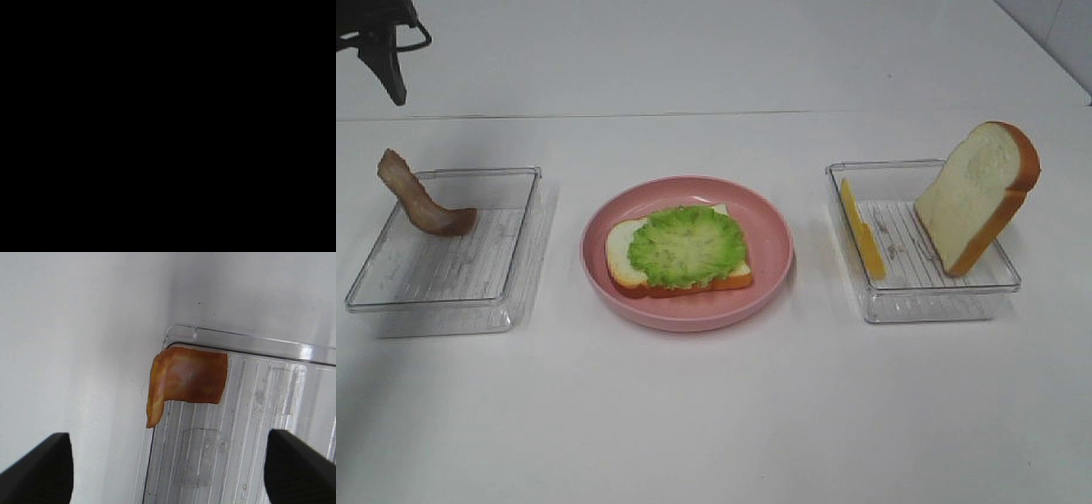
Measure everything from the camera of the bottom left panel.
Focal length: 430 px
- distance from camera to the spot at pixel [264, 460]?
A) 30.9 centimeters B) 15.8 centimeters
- A
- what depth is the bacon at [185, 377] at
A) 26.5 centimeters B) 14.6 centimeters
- A
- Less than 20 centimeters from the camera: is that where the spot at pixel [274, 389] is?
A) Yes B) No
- B
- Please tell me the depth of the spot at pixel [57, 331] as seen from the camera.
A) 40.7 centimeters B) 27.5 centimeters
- B
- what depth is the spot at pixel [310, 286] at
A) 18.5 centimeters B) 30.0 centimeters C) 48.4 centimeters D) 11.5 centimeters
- B
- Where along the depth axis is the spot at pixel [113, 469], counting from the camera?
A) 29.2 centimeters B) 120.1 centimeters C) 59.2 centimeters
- A
